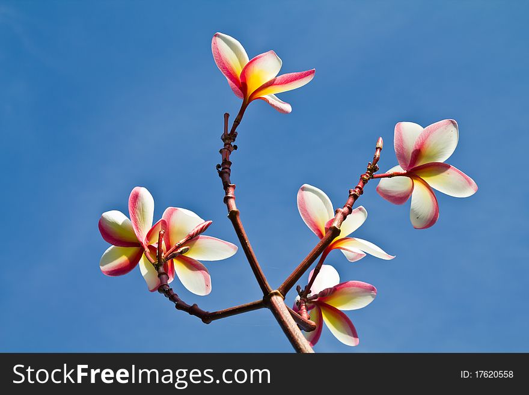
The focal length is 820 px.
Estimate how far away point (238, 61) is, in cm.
58.6
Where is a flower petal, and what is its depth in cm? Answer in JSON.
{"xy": [446, 179], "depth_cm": 59.8}
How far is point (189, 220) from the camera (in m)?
0.588
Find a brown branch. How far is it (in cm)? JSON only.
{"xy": [231, 200], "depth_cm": 53.6}
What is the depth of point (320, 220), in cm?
59.3
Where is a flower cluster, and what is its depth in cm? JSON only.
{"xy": [312, 207], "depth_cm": 59.6}
